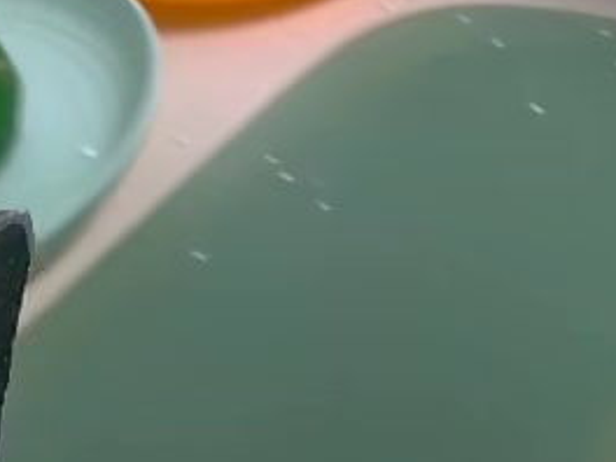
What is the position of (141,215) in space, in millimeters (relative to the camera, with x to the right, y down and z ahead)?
(-48, -5, 262)

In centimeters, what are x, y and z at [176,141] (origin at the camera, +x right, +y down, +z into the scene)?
(-4.1, -2.8, 28.7)

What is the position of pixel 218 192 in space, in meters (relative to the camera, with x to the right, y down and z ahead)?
(-0.026, -0.011, 0.267)

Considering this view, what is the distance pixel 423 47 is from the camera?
31.3 cm

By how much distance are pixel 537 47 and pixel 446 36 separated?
3.1 cm

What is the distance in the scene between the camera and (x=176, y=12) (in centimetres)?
33.9

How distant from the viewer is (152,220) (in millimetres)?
260

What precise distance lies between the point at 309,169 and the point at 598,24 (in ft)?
0.394

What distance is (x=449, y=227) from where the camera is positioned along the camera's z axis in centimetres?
25.0

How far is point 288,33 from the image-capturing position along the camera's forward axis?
32.7 cm

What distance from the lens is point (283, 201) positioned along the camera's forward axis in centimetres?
26.2

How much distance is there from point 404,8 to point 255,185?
0.108 metres

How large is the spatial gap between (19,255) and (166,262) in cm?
15.2

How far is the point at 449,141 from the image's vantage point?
0.276 m

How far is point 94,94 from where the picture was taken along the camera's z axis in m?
0.300

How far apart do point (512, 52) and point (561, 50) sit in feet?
0.052

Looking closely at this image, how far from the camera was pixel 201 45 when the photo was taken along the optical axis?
326mm
